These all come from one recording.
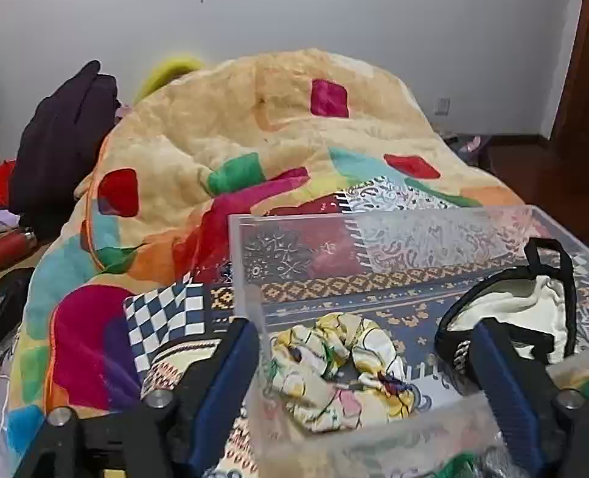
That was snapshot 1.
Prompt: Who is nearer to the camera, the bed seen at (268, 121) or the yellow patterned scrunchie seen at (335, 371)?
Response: yellow patterned scrunchie

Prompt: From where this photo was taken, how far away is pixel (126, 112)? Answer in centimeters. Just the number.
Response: 78.9

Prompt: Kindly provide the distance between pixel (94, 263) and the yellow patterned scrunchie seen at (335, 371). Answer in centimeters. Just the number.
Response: 44.3

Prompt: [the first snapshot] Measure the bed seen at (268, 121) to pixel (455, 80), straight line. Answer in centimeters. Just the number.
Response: 142.6

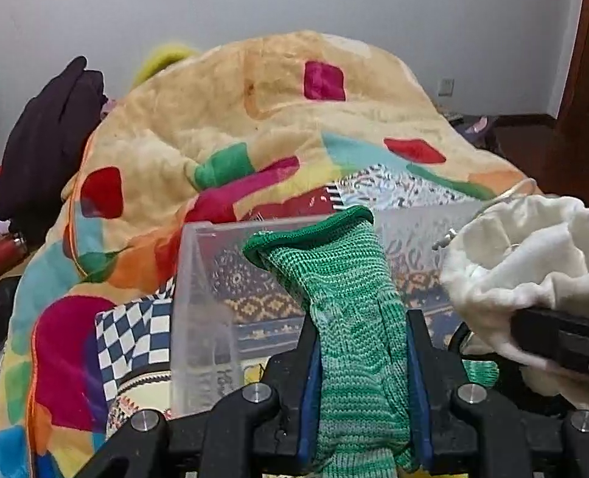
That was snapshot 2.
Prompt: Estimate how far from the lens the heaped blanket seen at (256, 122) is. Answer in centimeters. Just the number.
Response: 62.4

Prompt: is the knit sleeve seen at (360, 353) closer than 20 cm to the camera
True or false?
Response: True

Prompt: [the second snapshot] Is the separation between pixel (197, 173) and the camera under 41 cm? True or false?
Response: False

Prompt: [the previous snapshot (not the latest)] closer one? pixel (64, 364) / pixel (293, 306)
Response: pixel (293, 306)

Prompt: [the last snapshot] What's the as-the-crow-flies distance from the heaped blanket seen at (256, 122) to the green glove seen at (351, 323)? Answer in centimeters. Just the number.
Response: 56.6

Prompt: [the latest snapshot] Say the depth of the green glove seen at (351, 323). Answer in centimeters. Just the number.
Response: 11.2

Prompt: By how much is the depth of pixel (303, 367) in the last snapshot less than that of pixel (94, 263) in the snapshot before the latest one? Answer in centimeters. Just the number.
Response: 41.6

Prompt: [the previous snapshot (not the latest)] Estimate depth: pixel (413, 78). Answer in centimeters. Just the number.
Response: 162.7

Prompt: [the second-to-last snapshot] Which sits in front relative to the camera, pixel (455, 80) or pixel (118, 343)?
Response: pixel (118, 343)

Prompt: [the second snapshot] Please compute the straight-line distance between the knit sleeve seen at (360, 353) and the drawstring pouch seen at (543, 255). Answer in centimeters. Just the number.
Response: 8.0

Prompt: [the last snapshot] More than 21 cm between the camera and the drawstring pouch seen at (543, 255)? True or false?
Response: False

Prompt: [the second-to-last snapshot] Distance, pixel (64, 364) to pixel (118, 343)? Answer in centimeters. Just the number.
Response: 7.7

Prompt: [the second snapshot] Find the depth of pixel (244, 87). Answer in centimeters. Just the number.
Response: 64.9

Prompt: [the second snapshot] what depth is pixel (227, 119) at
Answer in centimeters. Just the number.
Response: 64.0

